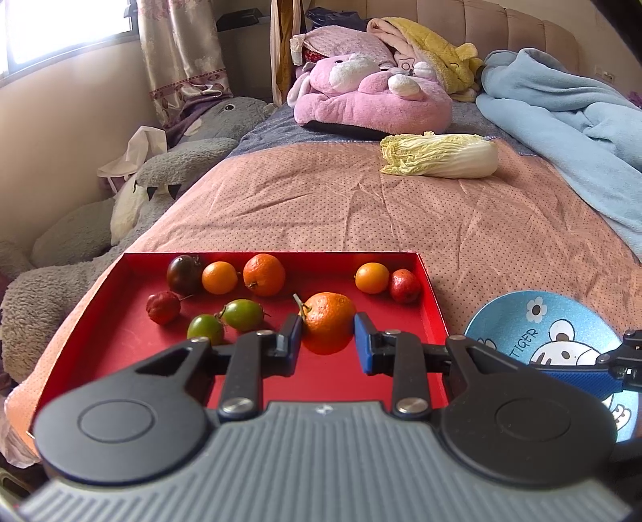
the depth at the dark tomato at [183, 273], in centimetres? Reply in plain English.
As far as I can tell, the dark tomato at [183, 273] is 26.9 centimetres from the camera.

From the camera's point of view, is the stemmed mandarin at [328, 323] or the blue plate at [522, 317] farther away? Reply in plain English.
Of the blue plate at [522, 317] and the stemmed mandarin at [328, 323], the camera is farther from the blue plate.

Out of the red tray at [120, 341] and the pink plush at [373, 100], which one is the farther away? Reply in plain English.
Of the two, the red tray at [120, 341] and the pink plush at [373, 100], the farther is the pink plush.

